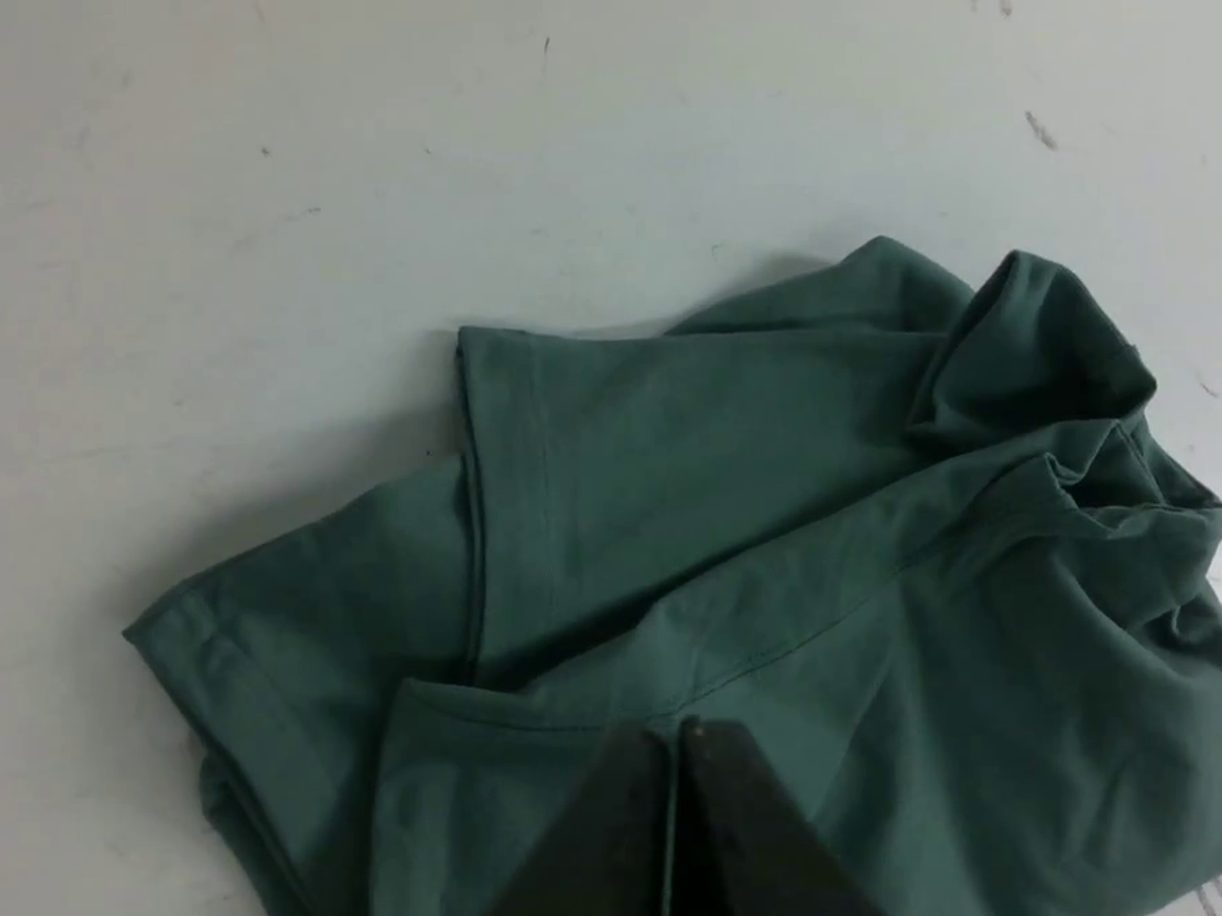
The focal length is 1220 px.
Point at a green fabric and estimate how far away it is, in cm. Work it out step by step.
Location: (823, 518)
Edges: (207, 767), (1213, 548)
Span in the image = √((1213 - 207)² + (767 - 548)²) = 1030 px
Actual span ≈ 31.8 cm
Depth = focal length · actual span / span in the image = 1220 · 31.8 / 1030 = 37.7 cm
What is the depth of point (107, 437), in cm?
36.8
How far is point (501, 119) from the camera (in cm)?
44.2
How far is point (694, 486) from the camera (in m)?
0.398
